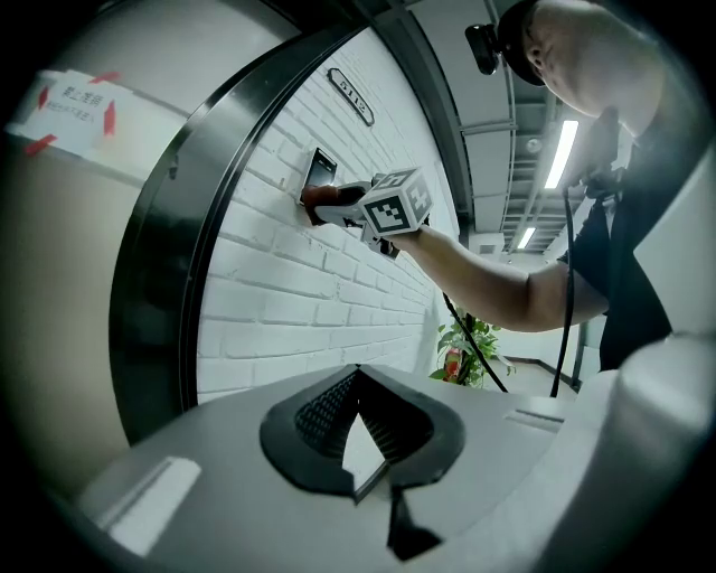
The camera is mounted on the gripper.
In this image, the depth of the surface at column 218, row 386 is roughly 21.0 centimeters.
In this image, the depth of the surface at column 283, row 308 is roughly 31.6 centimeters.
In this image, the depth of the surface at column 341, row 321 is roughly 45.8 centimeters.
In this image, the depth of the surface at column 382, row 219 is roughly 22.5 centimeters.
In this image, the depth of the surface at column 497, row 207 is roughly 241.7 centimeters.
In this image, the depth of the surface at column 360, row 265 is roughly 51.6 centimeters.
